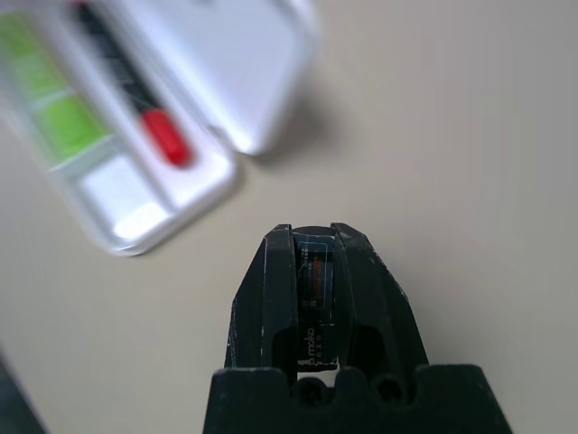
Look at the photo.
3D dist the point at (570, 70) to the point at (60, 285): 366 mm
camera distance difference the point at (374, 88) vs the point at (48, 158): 32 mm
distance camera to the point at (570, 70): 256 mm
depth reading for the point at (60, 285): 191 mm
lens-to-point at (106, 136) distance: 203 mm
